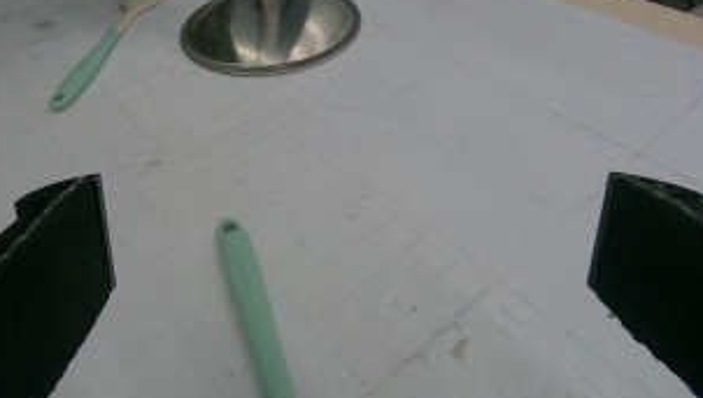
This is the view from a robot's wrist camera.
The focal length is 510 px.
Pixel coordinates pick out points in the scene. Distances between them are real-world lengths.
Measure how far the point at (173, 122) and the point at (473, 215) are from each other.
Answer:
around 7.7 inches
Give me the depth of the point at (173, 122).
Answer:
around 12.7 inches
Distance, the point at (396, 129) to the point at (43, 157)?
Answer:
around 8.8 inches
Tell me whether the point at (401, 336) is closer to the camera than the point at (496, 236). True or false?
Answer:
true
